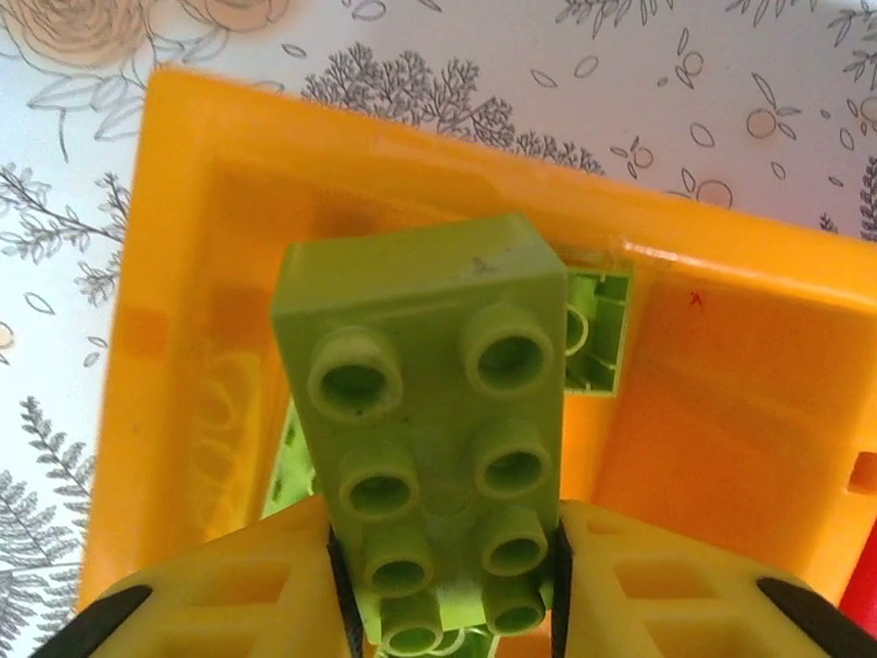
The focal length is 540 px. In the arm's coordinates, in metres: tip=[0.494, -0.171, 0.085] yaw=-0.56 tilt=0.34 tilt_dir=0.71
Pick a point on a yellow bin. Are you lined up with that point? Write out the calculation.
Yellow bin: at (726, 399)
Going straight down, the gripper lands at: (453, 525)
Gap right in the picture ≈ 0.060 m
Gap up in the picture ≈ 0.016 m
Picture right, in the arm's axes = (cos(yaw), sin(yaw)) = (cos(-0.56), sin(-0.56)) = (0.847, -0.531)
Picture up, in the arm's axes = (-sin(yaw), cos(yaw)) = (0.531, 0.847)
Move = gap right · picture right + gap up · picture up = 0.060 · (0.847, -0.531) + 0.016 · (0.531, 0.847) = (0.059, -0.018) m
Target = tip + move = (0.494, -0.171) + (0.059, -0.018) = (0.553, -0.189) m
Length of the move = √(0.059² + (-0.018)²) = 0.062 m
Lined up (within 0.02 m)? 0.062 ≥ 0.02, so no
